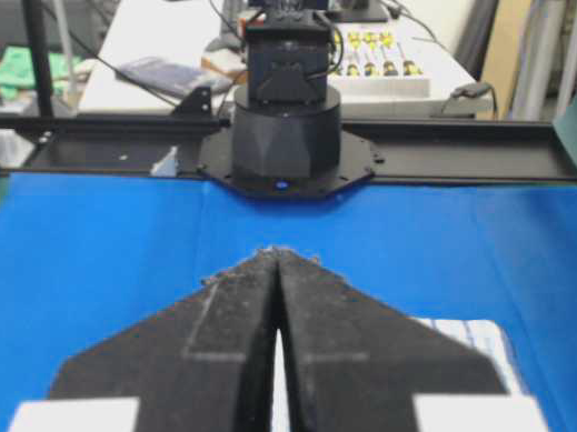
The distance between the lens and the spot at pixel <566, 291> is 64.3 centimetres.
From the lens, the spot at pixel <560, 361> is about 55.8 centimetres away.
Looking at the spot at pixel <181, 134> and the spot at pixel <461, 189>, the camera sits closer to the spot at pixel <461, 189>.
